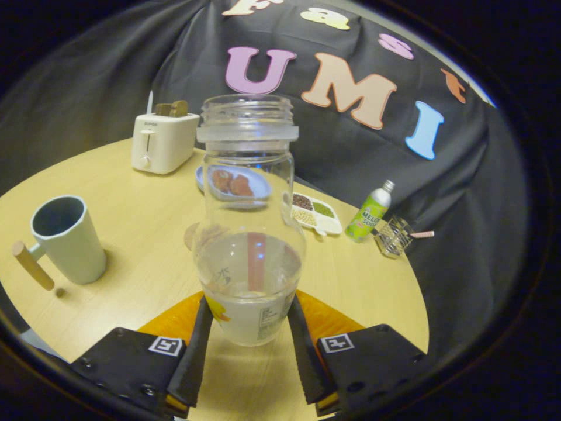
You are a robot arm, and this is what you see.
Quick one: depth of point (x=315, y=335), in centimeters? 7.9cm
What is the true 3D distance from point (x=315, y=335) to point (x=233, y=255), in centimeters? 6.6cm
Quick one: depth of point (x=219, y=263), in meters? 0.082m
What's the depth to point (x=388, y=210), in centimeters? 80.9cm
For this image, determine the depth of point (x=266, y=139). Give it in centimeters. 6.9cm
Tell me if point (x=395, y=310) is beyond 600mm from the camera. nope
